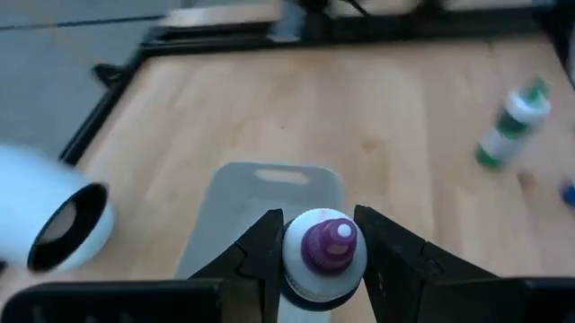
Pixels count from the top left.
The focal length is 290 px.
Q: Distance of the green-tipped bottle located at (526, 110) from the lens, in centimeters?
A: About 26.7 cm
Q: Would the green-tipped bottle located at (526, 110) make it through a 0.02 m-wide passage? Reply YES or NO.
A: NO
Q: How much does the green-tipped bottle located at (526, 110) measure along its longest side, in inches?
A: About 4.2 in
